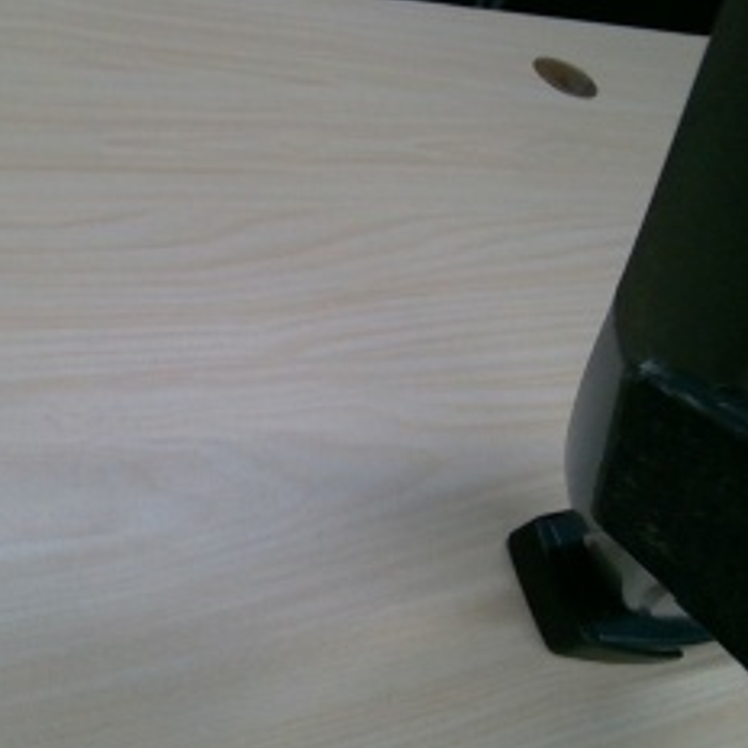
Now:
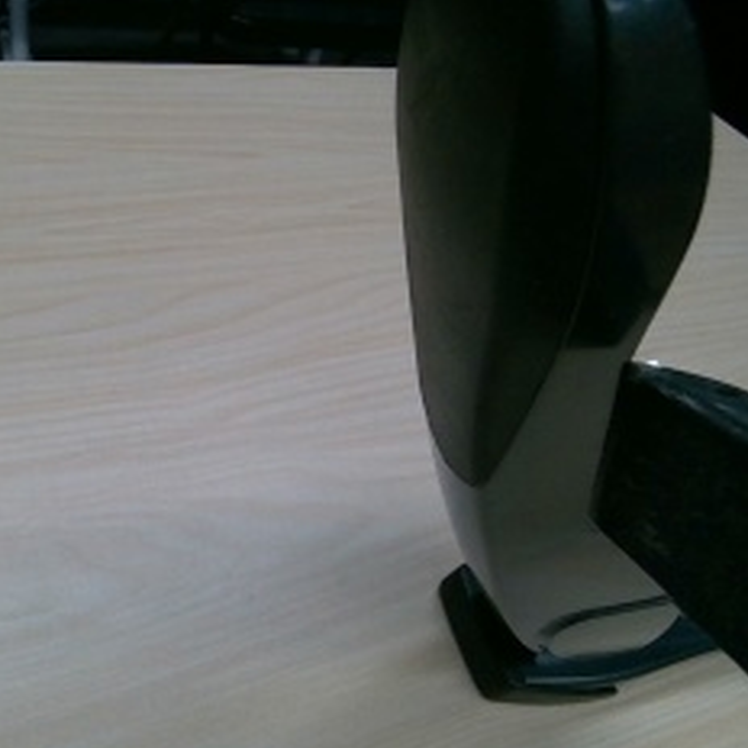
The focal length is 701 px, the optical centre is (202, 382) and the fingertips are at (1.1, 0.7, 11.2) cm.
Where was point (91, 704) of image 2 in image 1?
[161, 629]
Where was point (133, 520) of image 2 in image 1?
[202, 446]
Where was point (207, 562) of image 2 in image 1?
[277, 495]
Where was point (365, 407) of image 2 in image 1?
[435, 352]
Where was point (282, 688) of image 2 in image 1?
[351, 627]
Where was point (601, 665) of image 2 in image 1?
[667, 629]
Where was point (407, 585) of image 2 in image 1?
[476, 534]
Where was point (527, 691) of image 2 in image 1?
[595, 648]
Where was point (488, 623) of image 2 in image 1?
[569, 577]
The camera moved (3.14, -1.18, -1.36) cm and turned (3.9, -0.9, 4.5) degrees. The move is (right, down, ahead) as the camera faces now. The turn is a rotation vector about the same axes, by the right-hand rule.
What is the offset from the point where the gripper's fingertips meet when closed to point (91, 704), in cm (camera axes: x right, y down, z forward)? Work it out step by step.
Same point in image 1: (161, 629)
Lens distortion: small
With the camera's turn undone = (161, 629) rotated by (-3.9, 0.9, -4.5) degrees = (193, 686)
Shift in x = 193 − 91 = 102 px
Pixels from centre = 193 − 202 = -9 px
Depth = (focal length × move right − pixels from centre × move ahead) ÷ shift = (701 × 3.14 − (-9) × (-1.36)) ÷ 102 = (2201.14 − 12.24) ÷ 102 = 2188.9 ÷ 102 = 21.5 cm
Right of the camera = (x − centre x) × depth ÷ focal length = (91 − 202) × 21.5 ÷ 701 = -3.4 cm
Down from the camera = (y − centre y) × depth ÷ focal length = (704 − 382) × 21.5 ÷ 701 = 9.9 cm
From the fingertips = (right, down, depth) − fingertips = (-3.4, 9.9, 21.5) − (1.1, 0.7, 11.2) = (-4.5, 9.2, 10.3) cm
Between the fingers? no
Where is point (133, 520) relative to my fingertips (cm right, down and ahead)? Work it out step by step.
Same point in image 1: (202, 446)
Lens distortion: small
With the camera's turn undone = (202, 446) rotated by (-3.9, 0.9, -4.5) degrees = (220, 494)
Shift in x = 220 − 133 = 87 px
Pixels from centre = 220 − 202 = 18 px
Depth = (focal length × move right − pixels from centre × move ahead) ÷ shift = (701 × 3.14 − 18 × (-1.36)) ÷ 87 = (2201.14 − (-24.48)) ÷ 87 = 2225.62 ÷ 87 = 25.6 cm
Right of the camera = (x − centre x) × depth ÷ focal length = (133 − 202) × 25.6 ÷ 701 = -2.5 cm
Down from the camera = (y − centre y) × depth ÷ focal length = (520 − 382) × 25.6 ÷ 701 = 5.0 cm
From the fingertips = (right, down, depth) − fingertips = (-2.5, 5.0, 25.6) − (1.1, 0.7, 11.2) = (-3.6, 4.3, 14.4) cm
Between the fingers? no
